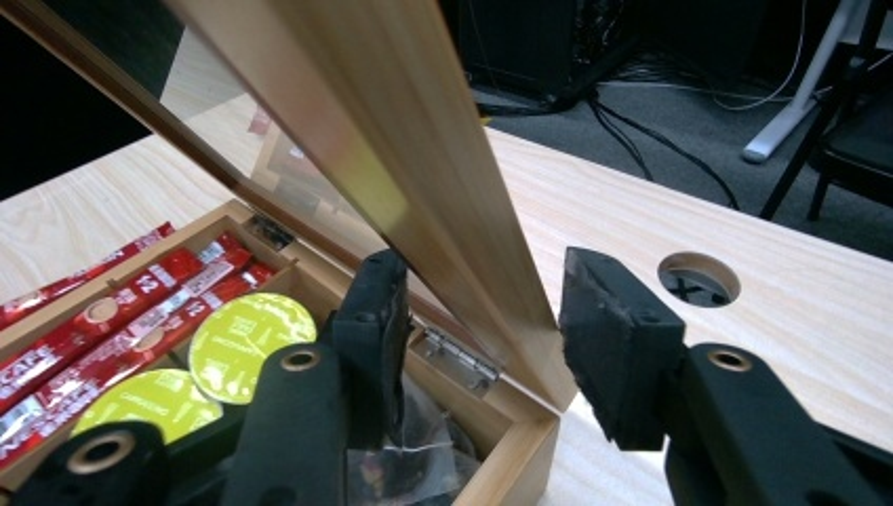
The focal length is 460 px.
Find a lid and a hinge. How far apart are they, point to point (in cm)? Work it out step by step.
Lid: at (348, 79), depth ≈ 4.5 cm
Hinge: at (470, 372), depth ≈ 18.4 cm
Offset across the image ≈ 6.8 cm
Depth offset = 18.4 − 4.5 = 13.9 cm
Straight-line distance = √(offset across the image² + depth offset²) = √(6.8² + 13.9²) = 15.5 cm
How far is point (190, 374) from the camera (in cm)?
19.5
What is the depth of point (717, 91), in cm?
174.9
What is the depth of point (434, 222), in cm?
6.4
